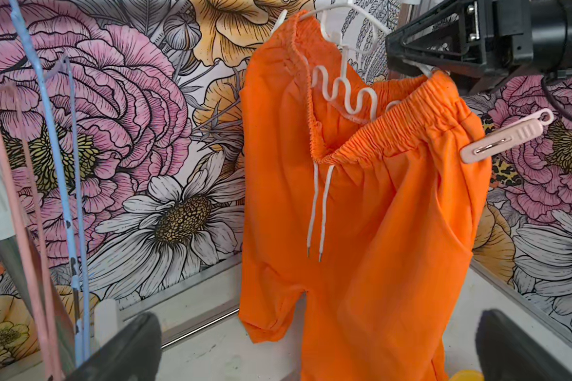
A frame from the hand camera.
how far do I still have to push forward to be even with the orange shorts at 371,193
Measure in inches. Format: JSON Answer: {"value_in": 9.6}
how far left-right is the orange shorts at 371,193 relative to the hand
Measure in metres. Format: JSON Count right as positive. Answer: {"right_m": 0.053}
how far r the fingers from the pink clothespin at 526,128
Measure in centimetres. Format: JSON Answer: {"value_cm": 21.8}
